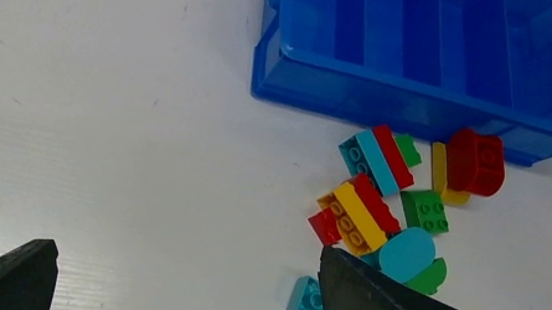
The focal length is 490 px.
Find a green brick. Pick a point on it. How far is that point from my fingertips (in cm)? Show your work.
Where the fingertips would meet: pixel (184, 255), depth ≈ 14.9 cm
Green brick: pixel (423, 208), depth ≈ 46.0 cm
Ahead = object depth − fingertip depth = 46.0 − 14.9 = 31.1 cm
Right of the fingertips ≈ 21.4 cm
Down from the fingertips ≈ -0.9 cm
Distance = √(ahead² + right² + down²) = √(31.1² + 21.4² + (-0.9)²) = 37.8 cm
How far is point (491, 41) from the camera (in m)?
0.519
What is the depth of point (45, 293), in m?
0.143
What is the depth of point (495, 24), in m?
0.518
